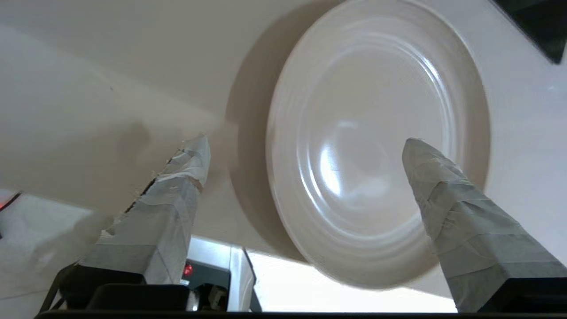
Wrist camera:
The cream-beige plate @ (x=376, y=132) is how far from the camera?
220 millimetres
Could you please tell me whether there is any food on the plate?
No, there is no food on the plate.
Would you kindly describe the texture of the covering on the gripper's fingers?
The fingers are wrapped in grey tape that looks wrinkled and has worn, ragged edges.
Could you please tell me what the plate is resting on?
The plate is resting on a pale, flat surface.
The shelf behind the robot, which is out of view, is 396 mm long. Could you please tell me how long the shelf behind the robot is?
The shelf behind the robot is 396 mm long.
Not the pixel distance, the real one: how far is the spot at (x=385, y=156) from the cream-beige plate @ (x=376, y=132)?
21 millimetres
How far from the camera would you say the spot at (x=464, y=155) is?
252 millimetres
